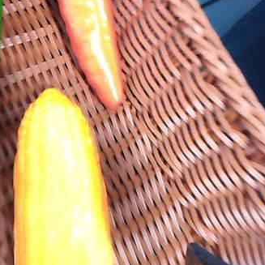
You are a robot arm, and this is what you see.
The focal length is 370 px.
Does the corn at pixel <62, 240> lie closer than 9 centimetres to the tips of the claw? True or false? True.
